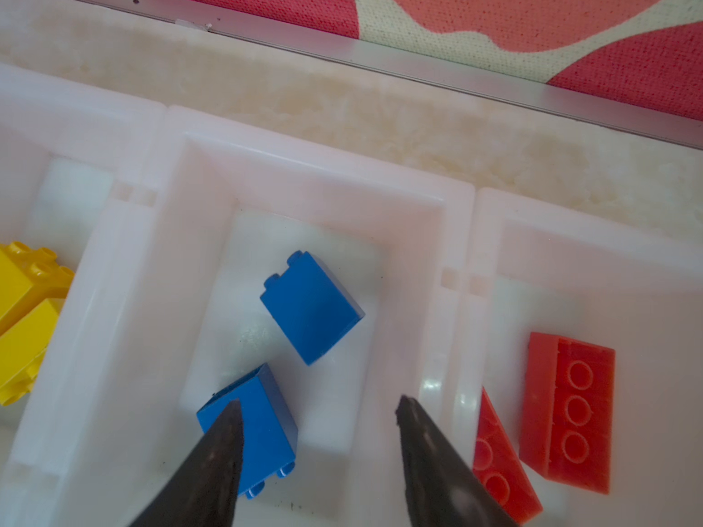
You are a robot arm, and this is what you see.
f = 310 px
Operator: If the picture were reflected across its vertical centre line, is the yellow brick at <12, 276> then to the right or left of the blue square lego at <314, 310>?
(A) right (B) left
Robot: A
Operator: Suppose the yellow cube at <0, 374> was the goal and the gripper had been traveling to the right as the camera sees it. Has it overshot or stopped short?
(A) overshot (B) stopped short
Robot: A
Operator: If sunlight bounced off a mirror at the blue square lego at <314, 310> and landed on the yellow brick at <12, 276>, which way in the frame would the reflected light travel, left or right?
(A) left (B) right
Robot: A
